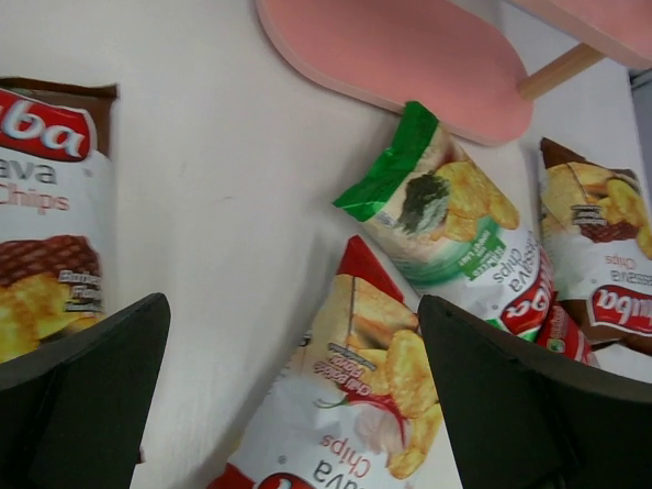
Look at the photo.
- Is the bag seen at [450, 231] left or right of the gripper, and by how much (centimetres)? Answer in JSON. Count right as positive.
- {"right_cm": 13.4}
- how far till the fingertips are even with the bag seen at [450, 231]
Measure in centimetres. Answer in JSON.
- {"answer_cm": 18.3}
